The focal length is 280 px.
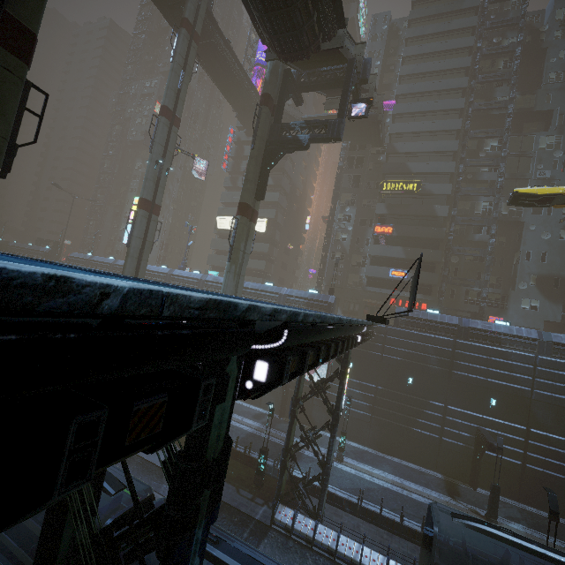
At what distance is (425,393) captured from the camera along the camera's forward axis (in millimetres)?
26516

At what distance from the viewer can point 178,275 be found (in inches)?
1572

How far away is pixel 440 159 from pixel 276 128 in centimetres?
2690

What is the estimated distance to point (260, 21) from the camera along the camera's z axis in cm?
1697

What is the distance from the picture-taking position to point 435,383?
86.3 ft

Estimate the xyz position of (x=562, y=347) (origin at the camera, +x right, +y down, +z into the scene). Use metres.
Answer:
(23.35, 5.40, 23.53)

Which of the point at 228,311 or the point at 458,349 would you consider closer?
the point at 228,311

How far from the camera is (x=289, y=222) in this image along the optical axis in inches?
2128

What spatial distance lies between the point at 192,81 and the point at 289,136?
57.7m

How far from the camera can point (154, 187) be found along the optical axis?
87.1ft

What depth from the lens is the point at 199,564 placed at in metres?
4.54

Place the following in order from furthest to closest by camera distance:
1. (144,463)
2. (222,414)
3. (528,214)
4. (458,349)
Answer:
(528,214) → (458,349) → (144,463) → (222,414)

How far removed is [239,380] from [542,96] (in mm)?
53896

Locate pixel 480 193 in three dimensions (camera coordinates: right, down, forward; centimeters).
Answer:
(2550, -1141, 3634)

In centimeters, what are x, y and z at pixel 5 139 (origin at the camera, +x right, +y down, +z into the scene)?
(-873, -449, 891)

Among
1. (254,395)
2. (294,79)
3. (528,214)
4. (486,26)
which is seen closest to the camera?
(254,395)

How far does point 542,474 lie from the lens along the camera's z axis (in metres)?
22.5

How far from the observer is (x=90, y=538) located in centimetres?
457

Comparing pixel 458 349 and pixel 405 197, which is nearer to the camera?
pixel 458 349

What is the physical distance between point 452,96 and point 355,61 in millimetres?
26381

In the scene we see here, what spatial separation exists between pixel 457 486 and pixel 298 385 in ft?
60.2

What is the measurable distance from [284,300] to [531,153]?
3691 centimetres
